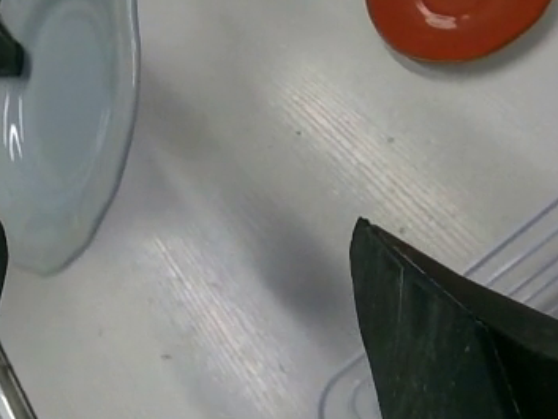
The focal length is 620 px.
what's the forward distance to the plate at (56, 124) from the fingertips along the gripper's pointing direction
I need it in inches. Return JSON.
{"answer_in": 4}
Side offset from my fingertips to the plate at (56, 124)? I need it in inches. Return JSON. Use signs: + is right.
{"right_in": -2}
